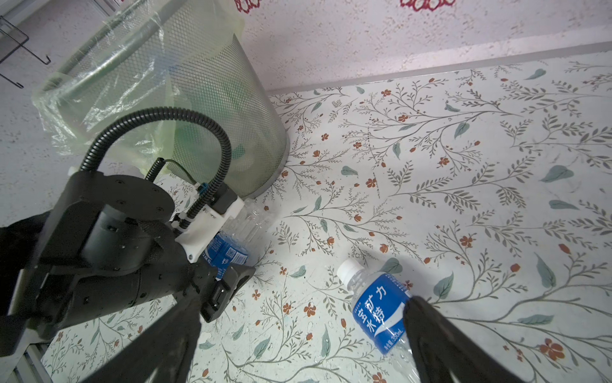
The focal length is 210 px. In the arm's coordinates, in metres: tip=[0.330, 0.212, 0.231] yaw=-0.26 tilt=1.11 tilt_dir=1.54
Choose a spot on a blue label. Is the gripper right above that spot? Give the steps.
Blue label: at (379, 307)
Going straight down, the gripper lands at: (369, 330)
Gap right in the picture ≈ 0.014 m
Gap up in the picture ≈ 0.018 m
Picture right, in the arm's axes = (cos(yaw), sin(yaw)) = (cos(-0.26), sin(-0.26)) = (0.966, -0.257)
Picture up, in the arm's axes = (-sin(yaw), cos(yaw)) = (0.257, 0.966)
Move = gap right * picture right + gap up * picture up = 0.014 * (0.966, -0.257) + 0.018 * (0.257, 0.966) = (0.018, 0.014) m
Goal = tip + move = (0.330, 0.212) + (0.018, 0.014) = (0.348, 0.226) m
Distance to move = sqrt(0.018^2 + 0.014^2) = 0.023 m
Lined up (within 0.02 m)? 0.023 >= 0.02, so no
